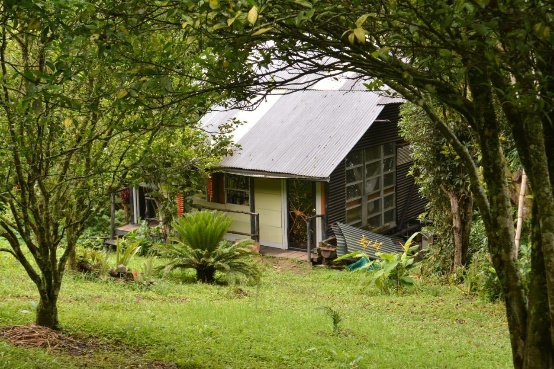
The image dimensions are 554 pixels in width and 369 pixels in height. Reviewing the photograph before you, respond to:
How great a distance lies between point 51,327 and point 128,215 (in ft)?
44.6

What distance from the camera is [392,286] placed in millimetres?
10953

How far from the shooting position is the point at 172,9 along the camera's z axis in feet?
12.1

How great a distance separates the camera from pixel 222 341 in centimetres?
647

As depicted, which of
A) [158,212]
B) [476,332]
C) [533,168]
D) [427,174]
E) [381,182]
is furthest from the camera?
[381,182]

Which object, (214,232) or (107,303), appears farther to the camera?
(214,232)

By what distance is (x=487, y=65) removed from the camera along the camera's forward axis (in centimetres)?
336

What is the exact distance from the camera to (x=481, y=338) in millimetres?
7691

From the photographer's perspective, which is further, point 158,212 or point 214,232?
point 158,212

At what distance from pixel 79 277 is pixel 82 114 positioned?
594cm

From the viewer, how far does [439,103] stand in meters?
5.65

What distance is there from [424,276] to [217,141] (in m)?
6.22

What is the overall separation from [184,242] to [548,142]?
9409 millimetres

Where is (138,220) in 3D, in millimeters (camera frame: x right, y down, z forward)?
(-4495, 1168, 18031)

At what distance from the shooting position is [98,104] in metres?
4.54

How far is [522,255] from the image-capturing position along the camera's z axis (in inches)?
363

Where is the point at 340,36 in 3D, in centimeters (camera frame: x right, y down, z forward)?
(47, -110, 410)

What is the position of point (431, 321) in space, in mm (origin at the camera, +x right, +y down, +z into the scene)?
(2430, 2154, 8734)

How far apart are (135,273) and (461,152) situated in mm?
7663

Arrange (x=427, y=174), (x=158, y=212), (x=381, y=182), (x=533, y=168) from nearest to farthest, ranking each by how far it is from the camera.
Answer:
(x=533, y=168) < (x=427, y=174) < (x=158, y=212) < (x=381, y=182)

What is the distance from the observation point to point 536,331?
389 centimetres

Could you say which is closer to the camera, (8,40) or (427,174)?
(8,40)

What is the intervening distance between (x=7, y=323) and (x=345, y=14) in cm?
512
